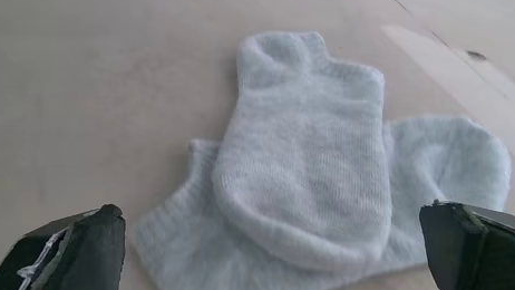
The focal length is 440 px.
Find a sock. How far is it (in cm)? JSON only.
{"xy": [301, 183], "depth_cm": 20.1}
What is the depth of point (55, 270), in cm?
6.8
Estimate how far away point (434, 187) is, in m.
0.208
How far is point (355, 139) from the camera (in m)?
0.226
